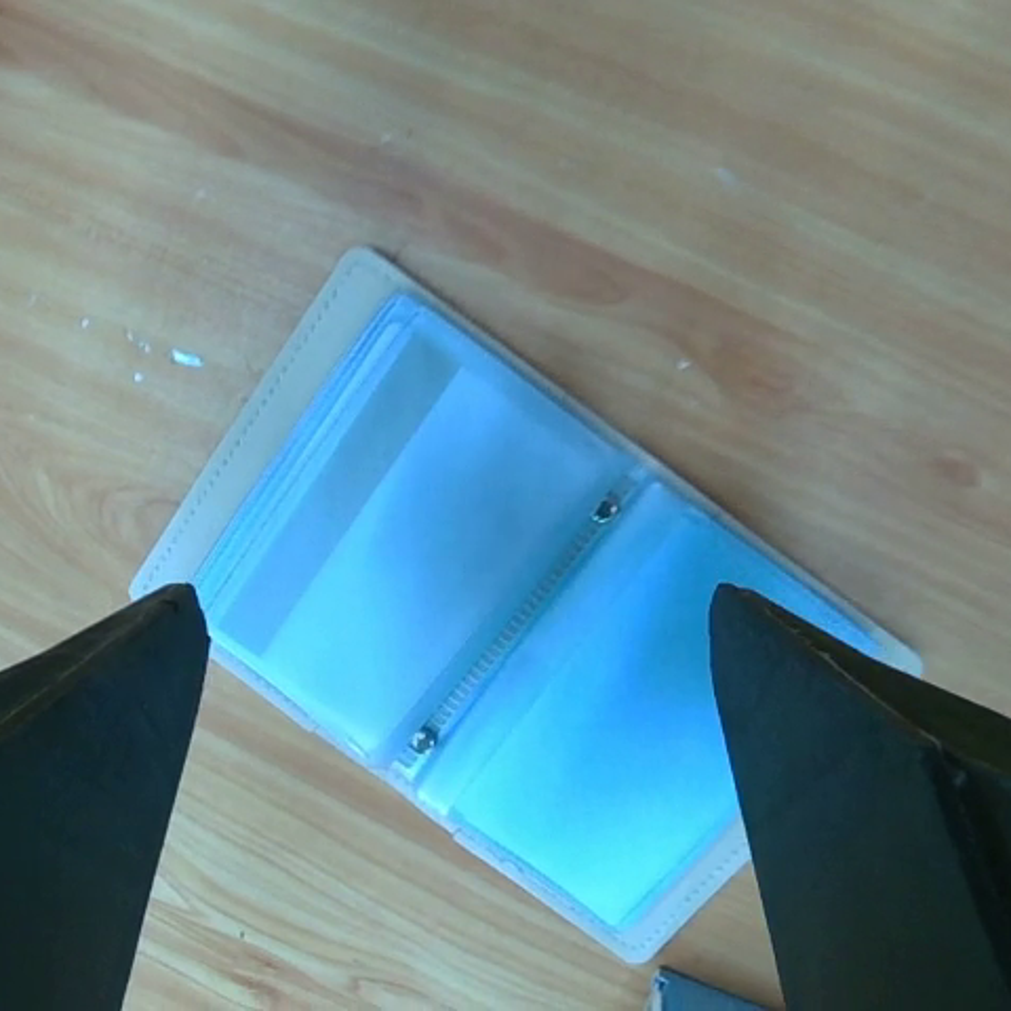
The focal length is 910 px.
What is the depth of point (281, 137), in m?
0.20
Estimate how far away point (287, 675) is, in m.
0.22
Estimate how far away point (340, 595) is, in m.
0.21
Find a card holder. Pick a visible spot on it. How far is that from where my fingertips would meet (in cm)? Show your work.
Where the fingertips would meet: at (420, 610), depth: about 14.9 cm
Card holder: at (456, 563), depth: about 21.0 cm
Forward = object depth - fingertip depth = 21.0 - 14.9 = 6.1 cm
Right of the fingertips: about 0.6 cm
Down from the fingertips: about -0.3 cm
Straight-line distance = sqrt(forward^2 + right^2 + down^2) = sqrt(6.1^2 + 0.6^2 + (-0.3)^2) = 6.1 cm
